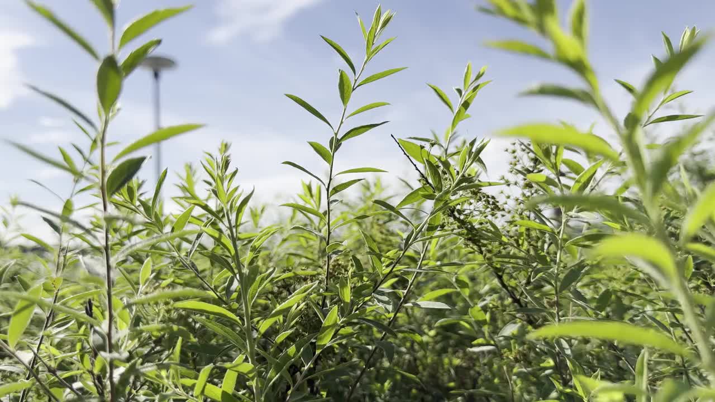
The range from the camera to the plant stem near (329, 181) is 627 mm.
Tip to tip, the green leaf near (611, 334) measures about 80 mm.
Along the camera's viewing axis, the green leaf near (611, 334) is 323 mm out.
